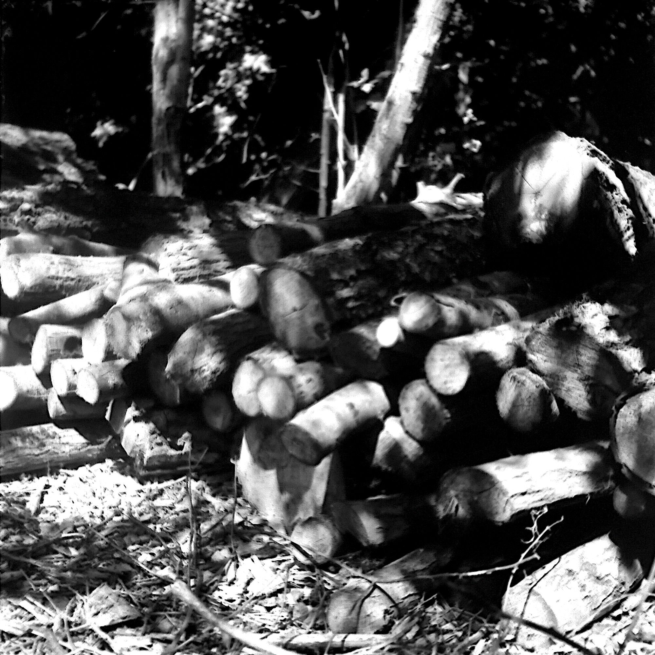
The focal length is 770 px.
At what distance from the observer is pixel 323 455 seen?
2566 mm

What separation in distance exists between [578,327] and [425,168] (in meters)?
3.62

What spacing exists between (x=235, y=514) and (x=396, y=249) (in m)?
1.26

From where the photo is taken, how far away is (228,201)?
14.8 ft

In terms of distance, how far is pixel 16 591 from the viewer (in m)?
2.53

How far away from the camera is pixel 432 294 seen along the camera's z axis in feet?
9.20

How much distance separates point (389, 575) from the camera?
242cm

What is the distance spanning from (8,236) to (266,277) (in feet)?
5.27

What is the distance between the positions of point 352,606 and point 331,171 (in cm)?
417

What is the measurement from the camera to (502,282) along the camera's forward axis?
10.7ft

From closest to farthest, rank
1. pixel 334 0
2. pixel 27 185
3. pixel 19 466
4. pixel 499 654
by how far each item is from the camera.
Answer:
pixel 499 654, pixel 19 466, pixel 27 185, pixel 334 0

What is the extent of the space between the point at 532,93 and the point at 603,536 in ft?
14.1

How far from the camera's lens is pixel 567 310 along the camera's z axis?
267 cm

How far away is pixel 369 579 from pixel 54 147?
402cm

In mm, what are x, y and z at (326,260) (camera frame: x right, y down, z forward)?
(-6, -268, 3064)

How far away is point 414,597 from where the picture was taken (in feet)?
7.75

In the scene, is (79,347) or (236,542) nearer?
(236,542)

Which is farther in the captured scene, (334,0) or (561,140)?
(334,0)

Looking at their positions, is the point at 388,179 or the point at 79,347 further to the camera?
the point at 388,179

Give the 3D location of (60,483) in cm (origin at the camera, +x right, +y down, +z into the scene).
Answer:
(-113, 66, 327)

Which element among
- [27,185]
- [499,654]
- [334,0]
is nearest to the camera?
[499,654]

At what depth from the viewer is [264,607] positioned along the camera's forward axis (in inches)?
97.8

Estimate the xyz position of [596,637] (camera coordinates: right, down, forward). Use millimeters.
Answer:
(840, 965, 2400)
